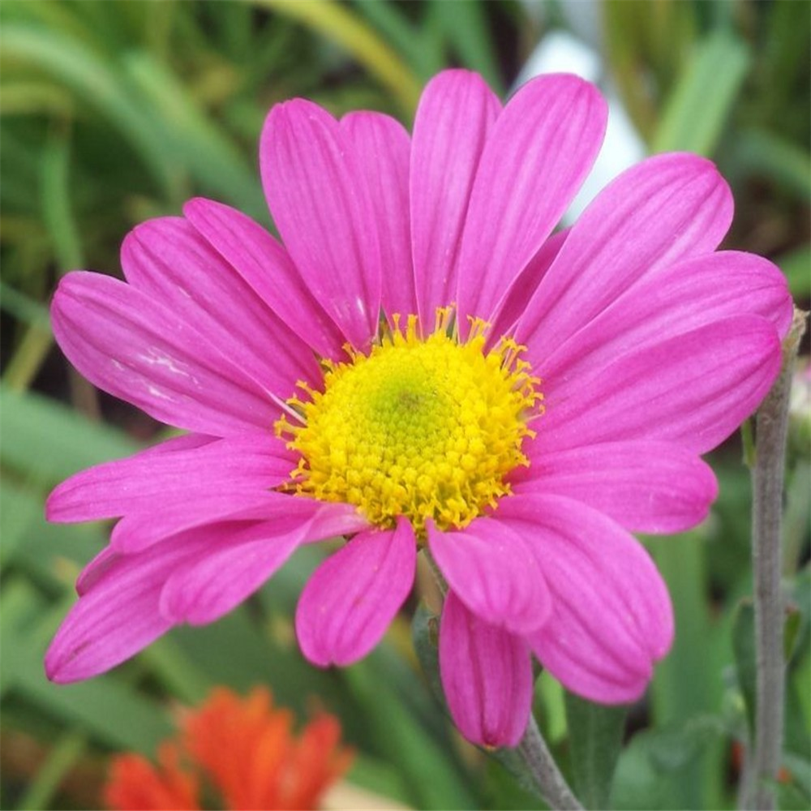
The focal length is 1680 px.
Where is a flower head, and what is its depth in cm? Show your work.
Position in the image: (426, 394)
Opposite edges: (52, 502), (784, 286)
Apparent span = sqrt((784 - 52)^2 + (502 - 286)^2) = 763 px
Physical span: about 5.3 cm
Distance = focal length * physical span / apparent span = 1680 * 5.3 / 763 = 11.7 cm
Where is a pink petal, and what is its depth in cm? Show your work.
Position in the image: (444, 178)
Opposite edges: (425, 323), (459, 70)
Apparent span = sqrt((459 - 425)^2 + (323 - 70)^2) = 255 px
Physical span: about 1.8 cm
Distance = focal length * physical span / apparent span = 1680 * 1.8 / 255 = 11.9 cm
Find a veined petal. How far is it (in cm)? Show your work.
Position in the image: (526, 183)
Opposite edges: (461, 327), (575, 76)
Apparent span = sqrt((575 - 461)^2 + (327 - 76)^2) = 276 px
Physical span: about 1.9 cm
Distance = focal length * physical span / apparent span = 1680 * 1.9 / 276 = 11.6 cm
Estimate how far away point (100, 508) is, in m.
0.110
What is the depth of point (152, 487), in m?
0.110
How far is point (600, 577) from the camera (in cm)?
10.1
